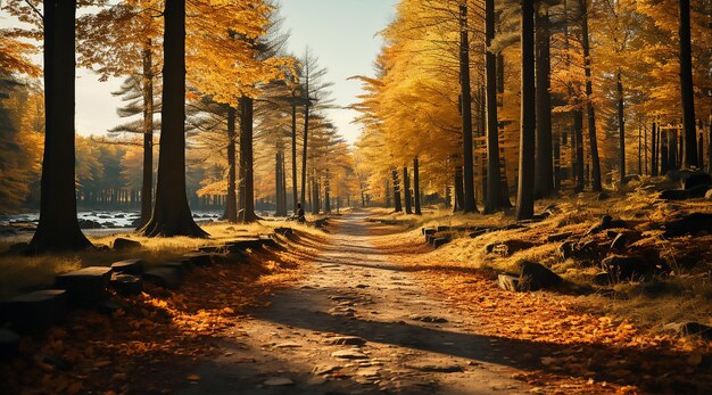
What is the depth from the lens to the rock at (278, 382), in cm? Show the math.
Edge pixels: (263, 383), (294, 382)
Physical size parallel to the image plane: about 25.1 cm
Size in pixels = sqrt((294 - 263)^2 + (383 - 382)^2) = 31 px
Focal length: about 480 px
Distance = focal length * physical size / size in pixels = 480 * 25.1 / 31 = 388.6 cm
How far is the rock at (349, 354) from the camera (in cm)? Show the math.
Edge pixels: (330, 354), (367, 355)
Physical size parallel to the image plane: about 35.6 cm
Size in pixels = sqrt((367 - 330)^2 + (355 - 354)^2) = 37 px
Distance = focal length * physical size / size in pixels = 480 * 35.6 / 37 = 461.8 cm
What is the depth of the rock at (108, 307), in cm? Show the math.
Edge pixels: (97, 305), (123, 310)
Physical size parallel to the image plane: about 30.5 cm
Size in pixels = sqrt((123 - 97)^2 + (310 - 305)^2) = 26 px
Distance = focal length * physical size / size in pixels = 480 * 30.5 / 26 = 563.1 cm
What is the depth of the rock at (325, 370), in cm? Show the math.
Edge pixels: (313, 371), (341, 367)
Physical size parallel to the image plane: about 24.8 cm
Size in pixels = sqrt((341 - 313)^2 + (371 - 367)^2) = 28 px
Distance = focal length * physical size / size in pixels = 480 * 24.8 / 28 = 425.1 cm
